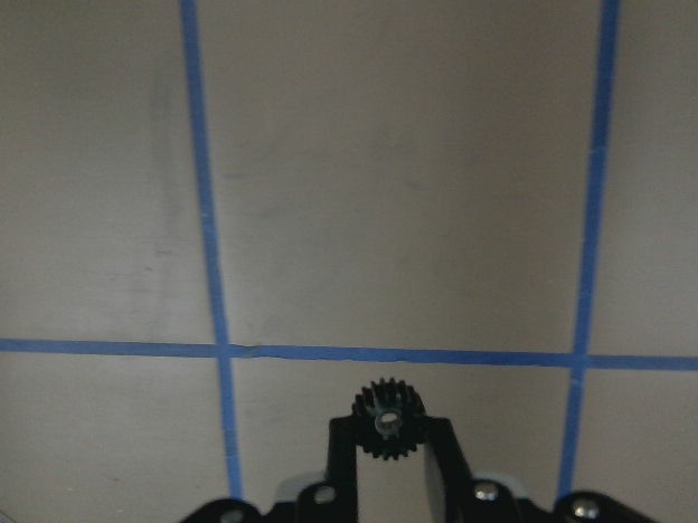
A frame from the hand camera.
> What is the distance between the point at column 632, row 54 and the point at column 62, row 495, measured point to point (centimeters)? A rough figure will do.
50 cm
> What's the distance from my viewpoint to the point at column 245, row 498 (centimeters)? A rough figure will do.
39 cm
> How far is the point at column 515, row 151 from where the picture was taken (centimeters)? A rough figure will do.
31 cm
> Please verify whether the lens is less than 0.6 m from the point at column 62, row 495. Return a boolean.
true
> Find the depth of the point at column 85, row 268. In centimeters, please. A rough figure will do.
35 cm
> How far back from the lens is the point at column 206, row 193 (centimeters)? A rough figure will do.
33 cm
